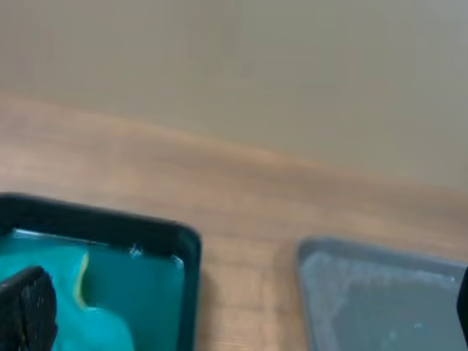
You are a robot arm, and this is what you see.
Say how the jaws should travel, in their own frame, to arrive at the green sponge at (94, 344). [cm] The TCP reaches the green sponge at (94, 344) after a tool-frame translation of 10.2 cm to the left, 15.2 cm down and 10.1 cm forward.
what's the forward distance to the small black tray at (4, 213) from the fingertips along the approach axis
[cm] Roughly 20.5 cm.
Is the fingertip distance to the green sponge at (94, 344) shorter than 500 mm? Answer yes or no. Yes
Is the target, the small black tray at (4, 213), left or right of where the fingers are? I'm going with left.
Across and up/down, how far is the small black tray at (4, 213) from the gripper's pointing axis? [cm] Shift 21.1 cm to the left and 12.8 cm down.
